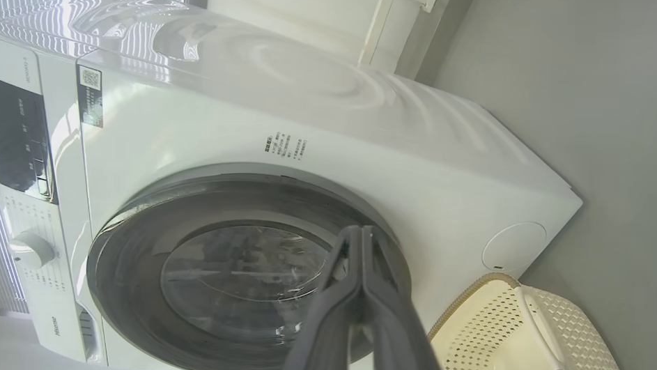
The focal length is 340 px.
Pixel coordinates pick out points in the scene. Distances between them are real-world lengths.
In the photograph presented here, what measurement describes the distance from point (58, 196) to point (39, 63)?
17.1cm

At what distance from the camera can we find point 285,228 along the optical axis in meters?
0.442

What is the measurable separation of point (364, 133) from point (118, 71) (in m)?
0.270

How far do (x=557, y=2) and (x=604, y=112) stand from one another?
0.964 feet

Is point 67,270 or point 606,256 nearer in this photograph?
point 606,256

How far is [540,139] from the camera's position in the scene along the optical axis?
594 mm

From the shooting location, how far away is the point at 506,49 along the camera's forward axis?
0.761m

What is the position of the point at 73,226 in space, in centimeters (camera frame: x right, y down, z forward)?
(-34.1, 5.6, 46.8)

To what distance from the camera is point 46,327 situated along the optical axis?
2.041 ft

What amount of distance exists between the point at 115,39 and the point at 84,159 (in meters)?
0.147

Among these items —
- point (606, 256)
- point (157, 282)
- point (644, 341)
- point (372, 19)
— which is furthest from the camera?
point (372, 19)

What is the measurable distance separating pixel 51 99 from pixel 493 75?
2.656 feet

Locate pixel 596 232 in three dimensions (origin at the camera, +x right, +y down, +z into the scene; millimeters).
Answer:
(380, 68, 457)

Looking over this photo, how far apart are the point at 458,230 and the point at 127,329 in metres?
0.524

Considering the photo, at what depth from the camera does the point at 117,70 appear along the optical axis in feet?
1.164

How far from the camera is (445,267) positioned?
52.8cm

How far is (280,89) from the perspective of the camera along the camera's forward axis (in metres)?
0.439

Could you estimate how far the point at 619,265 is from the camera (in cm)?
41.6

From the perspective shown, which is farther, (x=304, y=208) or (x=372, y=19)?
(x=372, y=19)

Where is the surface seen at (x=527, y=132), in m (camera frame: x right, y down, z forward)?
(0.383, -0.101, 0.634)

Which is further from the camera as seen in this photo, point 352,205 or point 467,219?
point 467,219

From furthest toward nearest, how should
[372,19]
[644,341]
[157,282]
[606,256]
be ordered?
[372,19]
[157,282]
[606,256]
[644,341]

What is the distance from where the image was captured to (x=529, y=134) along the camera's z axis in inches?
24.54
